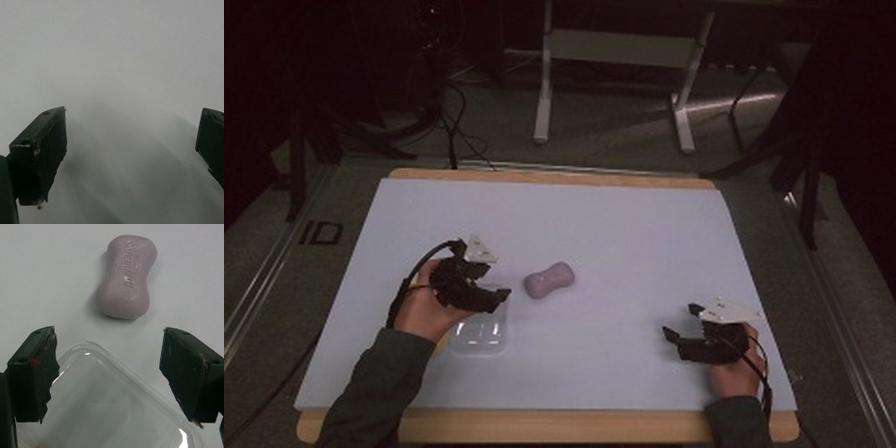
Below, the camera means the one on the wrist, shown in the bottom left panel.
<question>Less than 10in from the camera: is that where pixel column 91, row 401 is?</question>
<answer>yes</answer>
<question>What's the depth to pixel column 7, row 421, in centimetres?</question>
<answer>Its depth is about 5.1cm.</answer>
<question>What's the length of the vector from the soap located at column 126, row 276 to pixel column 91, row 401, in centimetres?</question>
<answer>Best guess: 11.4cm.</answer>
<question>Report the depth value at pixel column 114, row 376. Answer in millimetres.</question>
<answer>Estimated at 182mm.</answer>
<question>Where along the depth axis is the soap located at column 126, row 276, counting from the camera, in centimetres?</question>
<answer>Looks like 18.6cm.</answer>
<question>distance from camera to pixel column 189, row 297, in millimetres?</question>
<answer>Maybe 217mm.</answer>
